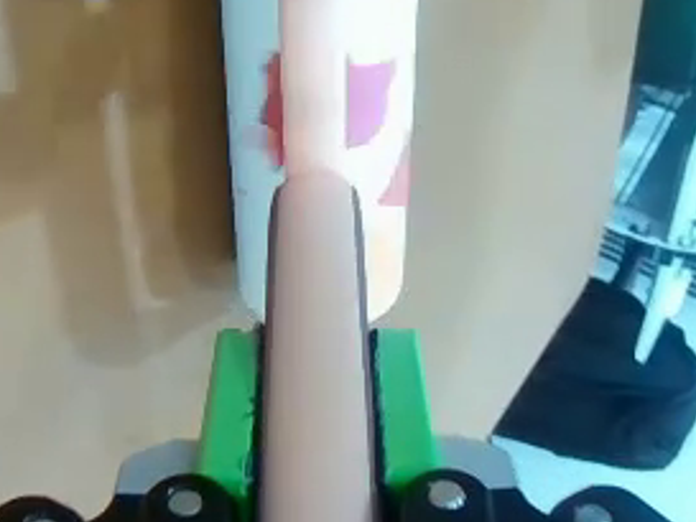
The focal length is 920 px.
The image puts the point at column 350, row 319 at a depth of 14 centimetres.
The image puts the point at column 600, row 406 at a depth of 194 centimetres.
The image puts the point at column 653, row 370 at a depth of 194 centimetres.
